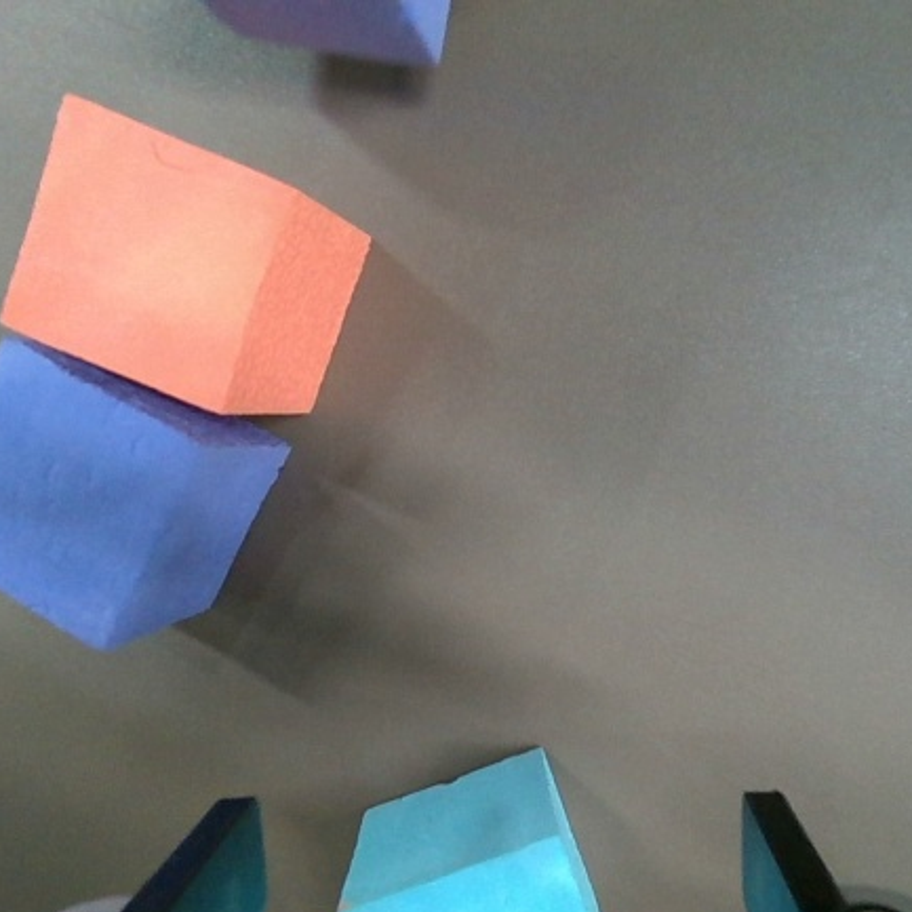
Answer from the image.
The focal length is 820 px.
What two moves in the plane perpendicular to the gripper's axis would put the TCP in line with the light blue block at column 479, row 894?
It's 0.009 metres left and 0.043 metres down in the gripper's frame.
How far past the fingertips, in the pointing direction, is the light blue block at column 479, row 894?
About 0.038 metres, forward only.
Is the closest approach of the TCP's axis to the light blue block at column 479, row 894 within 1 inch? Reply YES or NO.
NO
